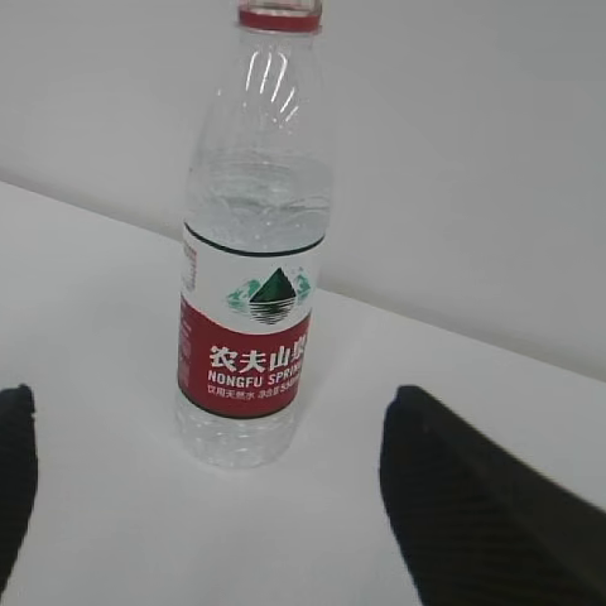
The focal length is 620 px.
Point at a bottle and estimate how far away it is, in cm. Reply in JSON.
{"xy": [254, 241], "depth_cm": 25.0}
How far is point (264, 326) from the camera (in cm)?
26.9
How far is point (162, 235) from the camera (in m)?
0.554
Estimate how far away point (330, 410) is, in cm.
35.6
